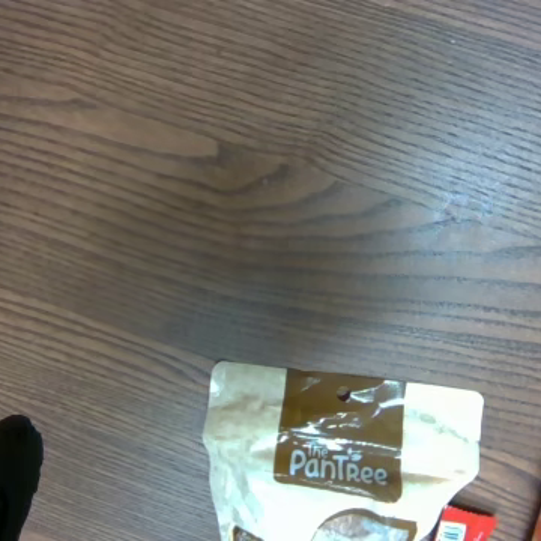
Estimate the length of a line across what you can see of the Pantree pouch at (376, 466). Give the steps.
True size ~ 15.3 cm
Opposite edges: (207, 449), (474, 477)
Size in pixels = sqrt((474 - 207)**2 + (477 - 449)**2) = 268 px
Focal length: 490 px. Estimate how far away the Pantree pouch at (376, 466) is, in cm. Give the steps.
Depth = focal length * true size / size in pixels = 490 * 15.3 / 268 = 28.0 cm
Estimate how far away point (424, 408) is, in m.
0.277
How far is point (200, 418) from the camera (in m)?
0.299
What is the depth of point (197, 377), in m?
0.294
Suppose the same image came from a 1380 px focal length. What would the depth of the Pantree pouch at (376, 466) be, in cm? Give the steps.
Depth = focal length * true size / size in pixels = 1380 * 15.3 / 268 = 78.8 cm
